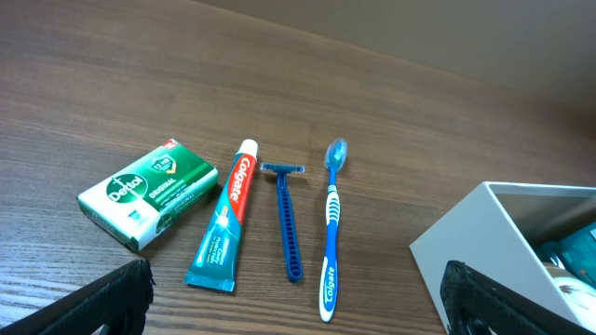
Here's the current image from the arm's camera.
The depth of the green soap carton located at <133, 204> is 21.3 cm.
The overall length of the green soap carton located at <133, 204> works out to 8.6 cm.
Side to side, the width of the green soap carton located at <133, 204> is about 5.4 cm.
